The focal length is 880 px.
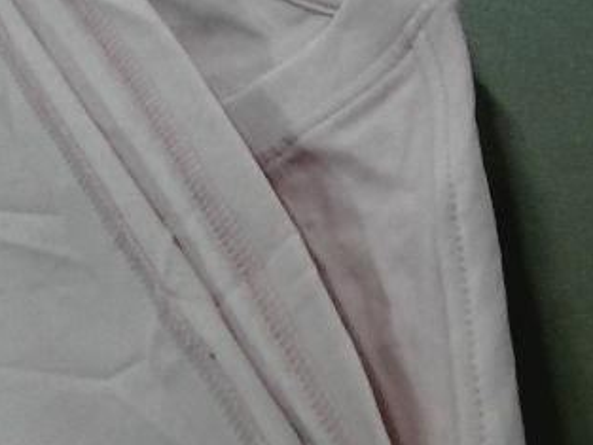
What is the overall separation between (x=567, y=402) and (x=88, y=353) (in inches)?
4.91

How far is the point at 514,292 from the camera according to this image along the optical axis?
8.25 inches

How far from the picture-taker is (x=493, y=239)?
18.9 centimetres

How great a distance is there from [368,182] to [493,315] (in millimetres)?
48

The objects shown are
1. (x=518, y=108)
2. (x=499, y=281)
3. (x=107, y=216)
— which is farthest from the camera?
(x=107, y=216)

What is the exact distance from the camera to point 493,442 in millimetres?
170

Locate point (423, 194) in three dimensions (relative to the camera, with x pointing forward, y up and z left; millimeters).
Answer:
(202, 7, -30)

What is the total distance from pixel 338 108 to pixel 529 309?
6.9cm

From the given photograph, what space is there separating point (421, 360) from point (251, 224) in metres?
0.056

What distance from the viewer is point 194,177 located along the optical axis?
227 mm

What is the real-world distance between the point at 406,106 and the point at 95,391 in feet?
0.360

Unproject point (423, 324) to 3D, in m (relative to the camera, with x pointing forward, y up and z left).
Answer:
(0.193, -0.023, -0.028)

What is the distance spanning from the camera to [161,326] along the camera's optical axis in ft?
0.744

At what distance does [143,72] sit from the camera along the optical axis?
0.239 meters

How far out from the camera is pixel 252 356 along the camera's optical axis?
20.6 centimetres

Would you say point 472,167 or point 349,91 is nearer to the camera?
point 472,167

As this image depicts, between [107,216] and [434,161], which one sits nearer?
[434,161]

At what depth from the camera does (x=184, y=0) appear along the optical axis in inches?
9.51

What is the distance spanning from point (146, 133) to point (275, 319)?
0.063 meters

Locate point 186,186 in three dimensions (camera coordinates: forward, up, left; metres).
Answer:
(0.226, 0.009, 0.028)

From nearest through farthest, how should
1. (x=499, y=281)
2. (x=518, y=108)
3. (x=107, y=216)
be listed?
(x=499, y=281) → (x=518, y=108) → (x=107, y=216)

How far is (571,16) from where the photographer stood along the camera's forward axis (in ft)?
0.689
